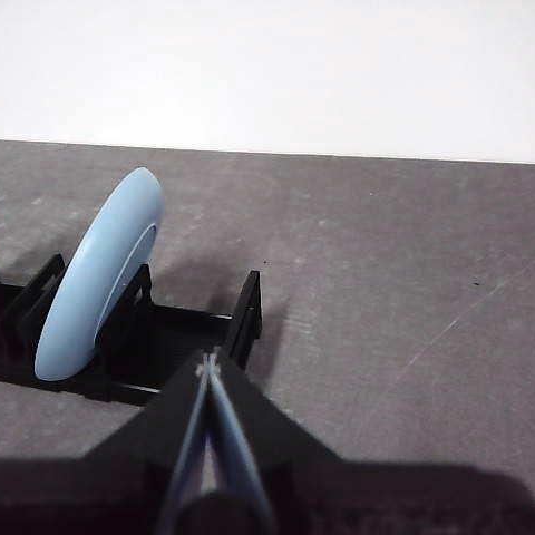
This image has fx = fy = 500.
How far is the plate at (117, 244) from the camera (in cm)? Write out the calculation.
True span ≈ 17.9 cm
Edge pixels: (41, 378), (155, 178)
Apparent span = √((155 − 41)² + (378 − 178)²) = 230 px
Distance = focal length × true span ÷ apparent span = 500 × 17.9 ÷ 230 = 38.9 cm
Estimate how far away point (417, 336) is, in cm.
47.8
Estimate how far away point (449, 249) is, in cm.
57.4
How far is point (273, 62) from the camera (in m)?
0.742
